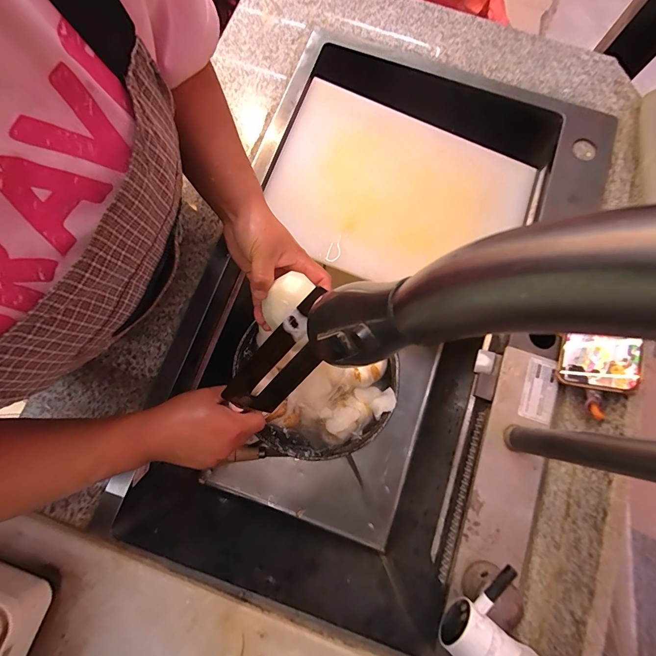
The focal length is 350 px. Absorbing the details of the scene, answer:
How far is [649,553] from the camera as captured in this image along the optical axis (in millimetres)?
864

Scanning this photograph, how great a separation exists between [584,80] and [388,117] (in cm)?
29.0

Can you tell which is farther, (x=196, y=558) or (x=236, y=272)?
(x=236, y=272)

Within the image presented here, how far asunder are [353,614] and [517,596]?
17.9cm

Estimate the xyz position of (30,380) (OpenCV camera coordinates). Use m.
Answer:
(-0.197, 0.035, 0.229)

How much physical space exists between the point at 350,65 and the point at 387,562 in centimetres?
77.0

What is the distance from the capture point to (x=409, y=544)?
521mm

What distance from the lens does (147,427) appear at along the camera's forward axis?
32.2 cm

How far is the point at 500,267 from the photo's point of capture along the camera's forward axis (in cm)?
8.9

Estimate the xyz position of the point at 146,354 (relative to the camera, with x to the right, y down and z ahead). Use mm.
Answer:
(-220, 32, 419)

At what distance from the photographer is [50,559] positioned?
35.8cm

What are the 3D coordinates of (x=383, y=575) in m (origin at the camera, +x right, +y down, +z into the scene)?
(0.082, 0.366, 0.512)

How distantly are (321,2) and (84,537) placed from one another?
30.82 inches

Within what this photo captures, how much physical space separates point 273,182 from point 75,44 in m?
0.301

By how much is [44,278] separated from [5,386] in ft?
0.233

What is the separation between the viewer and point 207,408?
0.353 meters

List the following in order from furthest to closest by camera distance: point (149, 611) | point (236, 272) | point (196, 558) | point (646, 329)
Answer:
point (236, 272), point (196, 558), point (149, 611), point (646, 329)

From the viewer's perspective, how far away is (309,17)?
1.737 feet

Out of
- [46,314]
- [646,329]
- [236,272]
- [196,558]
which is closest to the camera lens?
[646,329]

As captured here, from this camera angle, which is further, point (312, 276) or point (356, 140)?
point (356, 140)

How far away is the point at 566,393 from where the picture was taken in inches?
16.15

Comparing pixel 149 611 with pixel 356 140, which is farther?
pixel 356 140

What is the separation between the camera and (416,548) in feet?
1.641
